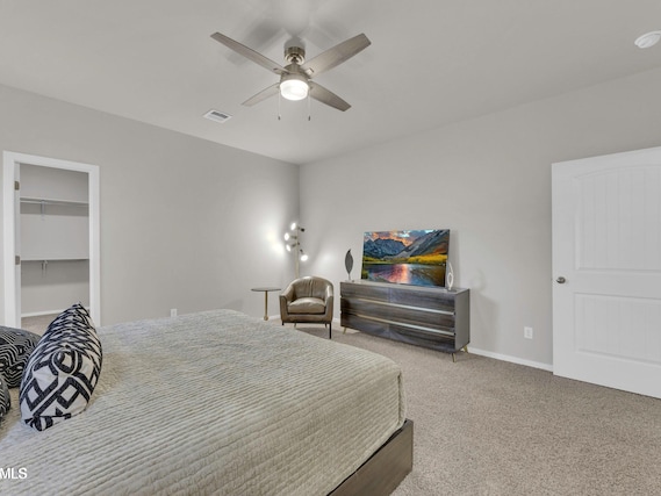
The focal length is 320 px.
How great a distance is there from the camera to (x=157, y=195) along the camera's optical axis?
388 centimetres

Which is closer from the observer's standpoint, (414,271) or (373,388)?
(373,388)

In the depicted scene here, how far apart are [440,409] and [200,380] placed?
6.27 ft

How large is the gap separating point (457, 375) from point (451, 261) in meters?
1.40

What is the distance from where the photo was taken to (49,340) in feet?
3.88

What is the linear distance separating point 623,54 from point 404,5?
1.92 metres

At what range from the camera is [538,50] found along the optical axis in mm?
2489

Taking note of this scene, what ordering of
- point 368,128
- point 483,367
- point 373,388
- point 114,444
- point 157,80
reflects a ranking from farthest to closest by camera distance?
point 368,128 → point 483,367 → point 157,80 → point 373,388 → point 114,444

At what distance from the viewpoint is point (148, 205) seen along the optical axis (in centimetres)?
381

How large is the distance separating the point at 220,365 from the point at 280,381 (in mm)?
381

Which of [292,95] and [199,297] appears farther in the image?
[199,297]

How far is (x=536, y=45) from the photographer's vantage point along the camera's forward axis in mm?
2432

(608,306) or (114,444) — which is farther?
(608,306)

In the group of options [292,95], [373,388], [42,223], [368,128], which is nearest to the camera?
[373,388]

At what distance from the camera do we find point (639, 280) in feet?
9.09

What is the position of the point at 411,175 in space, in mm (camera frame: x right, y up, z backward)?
(1091, 976, -4318)

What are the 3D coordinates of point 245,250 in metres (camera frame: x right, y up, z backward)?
(-1.33, -0.04, -4.86)

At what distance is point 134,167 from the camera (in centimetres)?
369

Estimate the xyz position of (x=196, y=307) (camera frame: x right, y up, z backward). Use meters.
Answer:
(-1.85, -0.82, -4.27)

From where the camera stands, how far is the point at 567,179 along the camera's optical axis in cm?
309

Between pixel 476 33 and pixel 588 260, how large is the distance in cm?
223

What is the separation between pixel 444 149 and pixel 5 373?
4.28m

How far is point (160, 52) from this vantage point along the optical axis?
237 cm
